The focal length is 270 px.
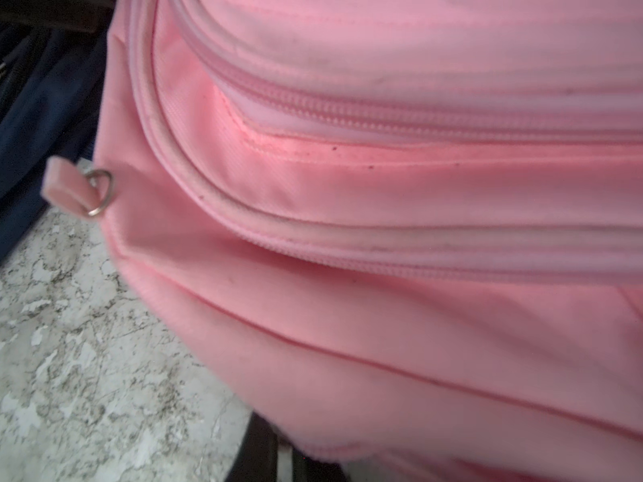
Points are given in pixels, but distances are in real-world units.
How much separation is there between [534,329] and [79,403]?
6.87 inches

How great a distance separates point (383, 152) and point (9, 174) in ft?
0.621

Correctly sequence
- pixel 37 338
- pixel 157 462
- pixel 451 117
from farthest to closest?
1. pixel 37 338
2. pixel 157 462
3. pixel 451 117

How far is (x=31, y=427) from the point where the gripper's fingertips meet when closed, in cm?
12.7

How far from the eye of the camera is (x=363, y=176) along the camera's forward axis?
0.075m

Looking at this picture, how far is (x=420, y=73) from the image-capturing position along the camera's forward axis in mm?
67

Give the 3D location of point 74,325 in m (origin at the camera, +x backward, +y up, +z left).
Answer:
(-0.124, -0.041, 0.126)

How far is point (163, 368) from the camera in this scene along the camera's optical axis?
0.114m

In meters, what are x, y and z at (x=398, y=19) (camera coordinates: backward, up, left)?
(-0.070, 0.052, -0.019)

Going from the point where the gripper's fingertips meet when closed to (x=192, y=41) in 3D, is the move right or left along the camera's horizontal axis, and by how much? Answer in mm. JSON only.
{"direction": "left", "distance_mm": 30}

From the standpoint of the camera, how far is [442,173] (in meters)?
0.073

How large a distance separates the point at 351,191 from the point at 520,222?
0.132 feet

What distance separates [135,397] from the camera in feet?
0.364

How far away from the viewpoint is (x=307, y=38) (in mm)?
72

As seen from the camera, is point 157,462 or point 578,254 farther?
point 157,462

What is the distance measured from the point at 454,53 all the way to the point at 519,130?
2.2 centimetres

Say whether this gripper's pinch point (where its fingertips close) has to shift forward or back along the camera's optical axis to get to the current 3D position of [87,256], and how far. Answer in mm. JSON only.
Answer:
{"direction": "forward", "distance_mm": 41}

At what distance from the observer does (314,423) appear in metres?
0.070

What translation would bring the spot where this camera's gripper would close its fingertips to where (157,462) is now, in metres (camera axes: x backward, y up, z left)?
(-0.008, -0.034, 0.055)

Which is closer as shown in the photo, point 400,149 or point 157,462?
point 400,149

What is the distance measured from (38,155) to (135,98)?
0.344 ft

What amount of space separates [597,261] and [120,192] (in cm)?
13.1

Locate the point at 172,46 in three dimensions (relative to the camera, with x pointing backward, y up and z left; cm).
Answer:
(-8.9, 6.4, 5.3)

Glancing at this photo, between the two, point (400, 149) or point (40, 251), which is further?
point (40, 251)

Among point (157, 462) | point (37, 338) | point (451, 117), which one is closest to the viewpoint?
point (451, 117)

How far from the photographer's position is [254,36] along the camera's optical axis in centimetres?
7.4

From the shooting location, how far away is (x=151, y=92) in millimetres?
85
